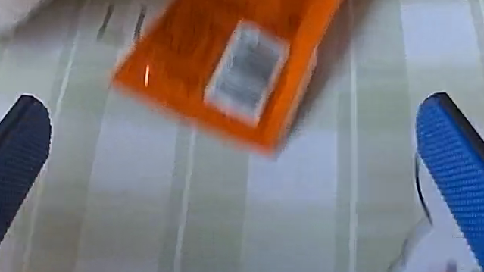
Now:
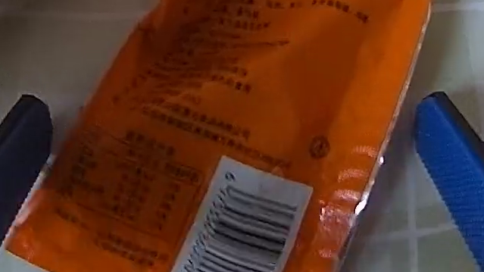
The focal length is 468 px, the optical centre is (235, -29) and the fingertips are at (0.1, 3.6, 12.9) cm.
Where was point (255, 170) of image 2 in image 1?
[257, 28]
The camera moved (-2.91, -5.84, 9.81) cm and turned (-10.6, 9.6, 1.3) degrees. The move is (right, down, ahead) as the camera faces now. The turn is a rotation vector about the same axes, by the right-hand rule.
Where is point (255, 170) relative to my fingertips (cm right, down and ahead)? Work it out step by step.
Match in image 1: (257, 28)
Lens distortion: significant, but it mostly cancels in the depth
With the camera's turn undone = (257, 28) rotated by (10.6, -9.6, -1.3) degrees = (178, -59)
Parallax in y = -59 - 170 = -229 px
Pixels from centre = -59 - (-29) = -30 px
Depth = (focal length · move down - pixels from centre · move ahead) / parallax = (468 · (-5.84) - (-30) · 9.81) / (-229) = (-2733.12 - (-294.3)) / (-229) = -2438.82 / (-229) = 10.6 cm
Right of the camera ≈ 0.5 cm
Down from the camera ≈ 4.9 cm
From the fingertips = (right, down, depth) - fingertips = (0.5, 4.9, 10.6) - (0.1, 3.6, 12.9) = (0.4, 1.3, -2.3) cm
If I closed now, would that point be between the fingertips? yes
